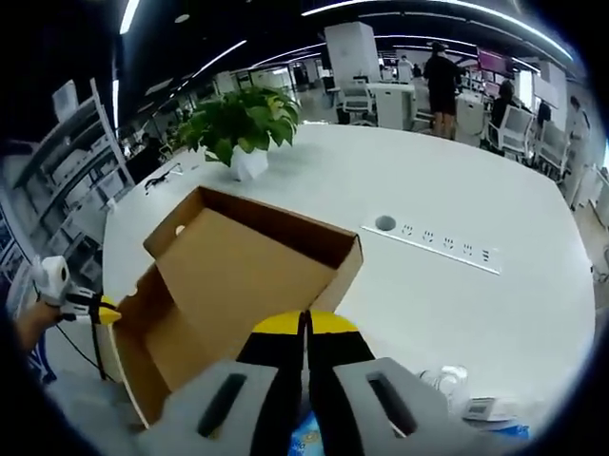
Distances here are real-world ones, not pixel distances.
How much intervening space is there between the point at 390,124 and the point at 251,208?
2911 mm

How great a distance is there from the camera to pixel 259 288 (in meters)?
0.183

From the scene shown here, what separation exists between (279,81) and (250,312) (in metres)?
6.316

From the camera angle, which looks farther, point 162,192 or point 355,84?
point 355,84

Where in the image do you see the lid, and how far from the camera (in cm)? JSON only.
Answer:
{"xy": [238, 271], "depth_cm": 20.6}

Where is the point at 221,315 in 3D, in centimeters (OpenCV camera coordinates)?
(-8.4, 9.2, 17.5)

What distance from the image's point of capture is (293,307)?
158mm

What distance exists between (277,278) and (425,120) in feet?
9.683

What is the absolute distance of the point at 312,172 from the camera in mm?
561

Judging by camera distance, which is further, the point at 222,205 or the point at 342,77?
the point at 342,77

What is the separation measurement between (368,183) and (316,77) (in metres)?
5.557

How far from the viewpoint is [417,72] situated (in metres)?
3.693

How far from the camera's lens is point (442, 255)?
0.280 metres

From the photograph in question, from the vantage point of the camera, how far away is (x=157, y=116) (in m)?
4.075

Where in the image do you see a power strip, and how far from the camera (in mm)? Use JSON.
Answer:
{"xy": [433, 244], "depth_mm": 298}

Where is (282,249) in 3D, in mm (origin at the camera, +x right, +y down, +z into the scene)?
(-24, 26, 207)

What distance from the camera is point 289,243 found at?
0.673ft

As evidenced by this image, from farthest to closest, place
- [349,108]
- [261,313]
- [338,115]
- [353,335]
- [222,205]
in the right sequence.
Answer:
[338,115], [349,108], [222,205], [261,313], [353,335]

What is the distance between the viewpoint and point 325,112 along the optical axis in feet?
13.492
